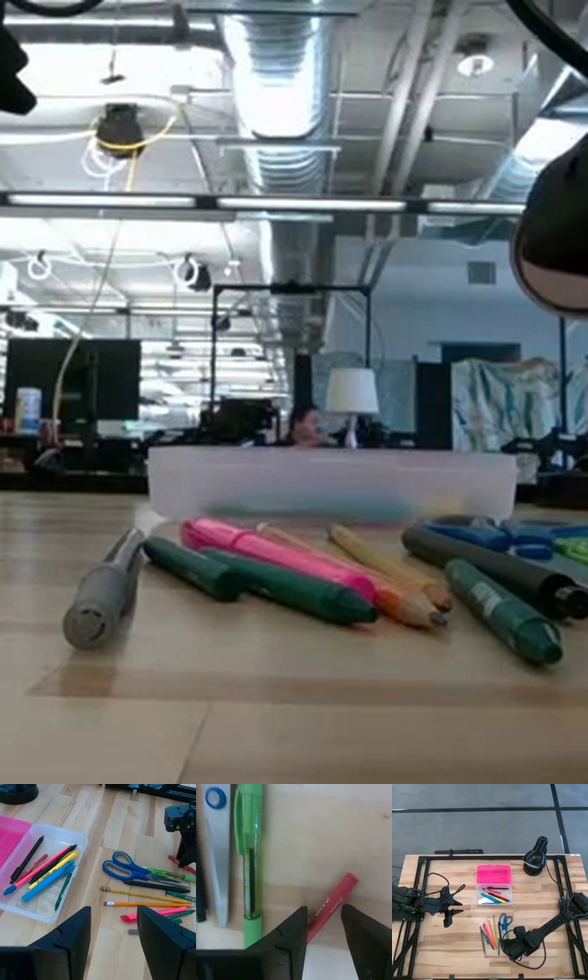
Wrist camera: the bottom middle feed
With the gripper as reference, the green pen at 249,855 sits to the left.
